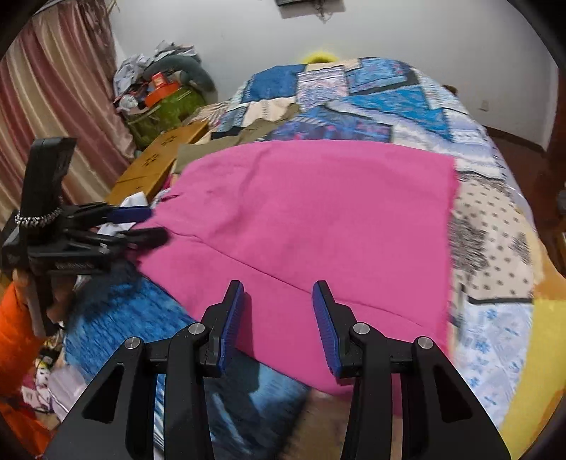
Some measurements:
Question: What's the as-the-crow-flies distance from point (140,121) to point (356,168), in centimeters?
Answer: about 183.0 cm

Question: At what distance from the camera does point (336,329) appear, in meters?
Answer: about 0.077 m

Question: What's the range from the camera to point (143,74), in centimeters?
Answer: about 117.7 cm

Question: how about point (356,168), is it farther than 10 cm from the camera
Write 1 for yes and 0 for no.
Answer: 1

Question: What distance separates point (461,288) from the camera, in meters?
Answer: about 0.153 m

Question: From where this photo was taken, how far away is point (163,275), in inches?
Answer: about 5.9 in

